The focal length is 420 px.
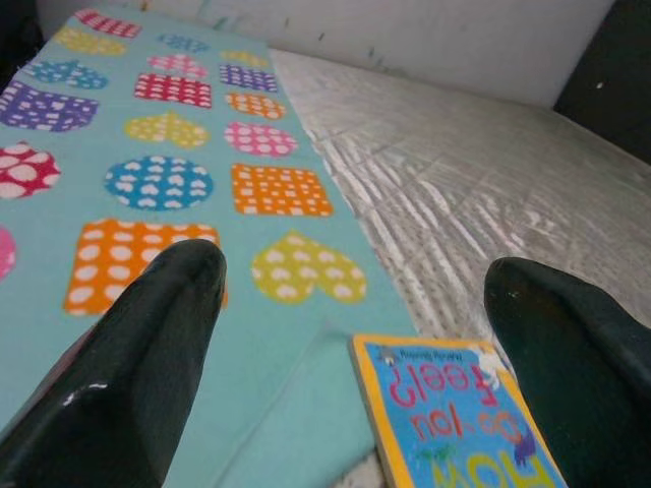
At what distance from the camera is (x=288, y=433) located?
28.8cm

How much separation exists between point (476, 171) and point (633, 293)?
1.208 ft

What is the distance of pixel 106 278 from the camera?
0.373m

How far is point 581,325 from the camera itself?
68 millimetres

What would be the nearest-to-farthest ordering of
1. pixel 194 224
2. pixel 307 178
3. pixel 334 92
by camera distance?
1. pixel 194 224
2. pixel 307 178
3. pixel 334 92

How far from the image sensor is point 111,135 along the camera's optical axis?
58.6cm

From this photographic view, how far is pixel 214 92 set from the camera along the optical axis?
2.698 ft

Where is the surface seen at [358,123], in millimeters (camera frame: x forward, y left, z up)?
(917, -60, 267)

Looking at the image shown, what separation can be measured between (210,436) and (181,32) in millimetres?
1120

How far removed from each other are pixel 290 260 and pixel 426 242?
213mm

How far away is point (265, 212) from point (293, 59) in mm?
876

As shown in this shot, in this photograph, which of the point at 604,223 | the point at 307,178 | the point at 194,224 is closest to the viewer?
the point at 194,224

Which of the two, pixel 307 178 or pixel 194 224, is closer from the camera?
pixel 194 224

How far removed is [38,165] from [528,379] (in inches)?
22.30

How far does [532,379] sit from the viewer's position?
0.276 feet

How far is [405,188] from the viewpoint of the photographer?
2.301 feet

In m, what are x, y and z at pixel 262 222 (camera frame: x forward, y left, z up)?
(0.511, 0.085, 0.027)

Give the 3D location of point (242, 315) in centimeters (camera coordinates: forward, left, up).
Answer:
(37.7, 8.1, -6.6)

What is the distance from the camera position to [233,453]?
10.48 inches

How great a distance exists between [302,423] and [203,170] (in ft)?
1.302

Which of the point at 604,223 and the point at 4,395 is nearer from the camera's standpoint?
the point at 4,395

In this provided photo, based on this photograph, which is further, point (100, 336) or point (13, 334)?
point (13, 334)

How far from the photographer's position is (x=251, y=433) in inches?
11.09
